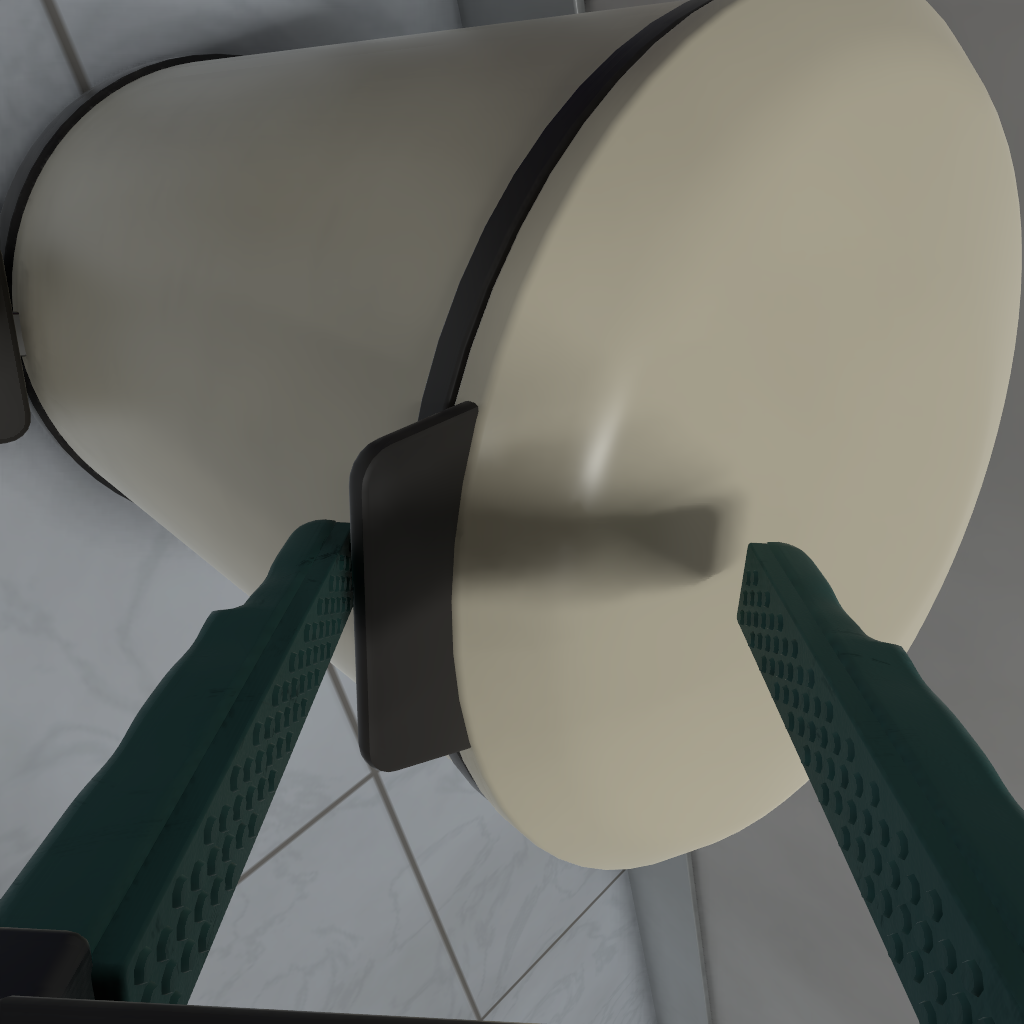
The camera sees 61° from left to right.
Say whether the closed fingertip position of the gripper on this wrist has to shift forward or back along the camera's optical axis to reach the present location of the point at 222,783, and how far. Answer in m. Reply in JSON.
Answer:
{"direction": "back", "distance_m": 0.073}

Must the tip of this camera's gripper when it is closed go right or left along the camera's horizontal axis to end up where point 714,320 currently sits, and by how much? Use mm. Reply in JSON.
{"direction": "right", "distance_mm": 32}

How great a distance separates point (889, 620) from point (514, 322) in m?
0.153

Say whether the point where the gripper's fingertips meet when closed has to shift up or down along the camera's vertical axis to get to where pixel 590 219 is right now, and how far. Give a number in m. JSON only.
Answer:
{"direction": "up", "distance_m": 0.065}

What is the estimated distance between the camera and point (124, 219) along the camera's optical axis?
0.993ft

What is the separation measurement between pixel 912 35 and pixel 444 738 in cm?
18.8

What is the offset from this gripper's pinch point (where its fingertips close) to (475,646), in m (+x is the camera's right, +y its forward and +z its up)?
(-0.014, 0.006, -0.016)

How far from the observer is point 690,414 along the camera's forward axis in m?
0.169

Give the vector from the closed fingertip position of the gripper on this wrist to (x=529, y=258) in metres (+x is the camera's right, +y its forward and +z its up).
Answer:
(-0.004, -0.009, 0.058)

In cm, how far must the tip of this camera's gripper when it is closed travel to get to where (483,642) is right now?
2.0

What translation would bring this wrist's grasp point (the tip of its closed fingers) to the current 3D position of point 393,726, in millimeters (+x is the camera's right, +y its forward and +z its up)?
(-31, 3, -31)

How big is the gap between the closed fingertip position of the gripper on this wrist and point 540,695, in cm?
2.9

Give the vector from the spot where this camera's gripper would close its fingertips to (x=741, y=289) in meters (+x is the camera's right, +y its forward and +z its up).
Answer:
(0.038, 0.000, 0.055)

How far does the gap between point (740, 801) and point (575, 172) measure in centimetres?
17.5

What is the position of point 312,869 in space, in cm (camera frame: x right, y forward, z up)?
(-15.5, 67.0, -27.8)

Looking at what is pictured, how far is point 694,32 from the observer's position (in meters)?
0.167

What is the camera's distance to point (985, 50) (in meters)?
0.341

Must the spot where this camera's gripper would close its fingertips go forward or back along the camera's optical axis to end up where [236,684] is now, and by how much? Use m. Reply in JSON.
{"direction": "back", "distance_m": 0.057}

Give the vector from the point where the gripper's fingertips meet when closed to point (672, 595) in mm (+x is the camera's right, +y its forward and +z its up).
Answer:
(27, 14, -6)

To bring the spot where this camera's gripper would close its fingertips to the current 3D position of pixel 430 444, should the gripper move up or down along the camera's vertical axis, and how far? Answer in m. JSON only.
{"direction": "up", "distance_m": 0.024}
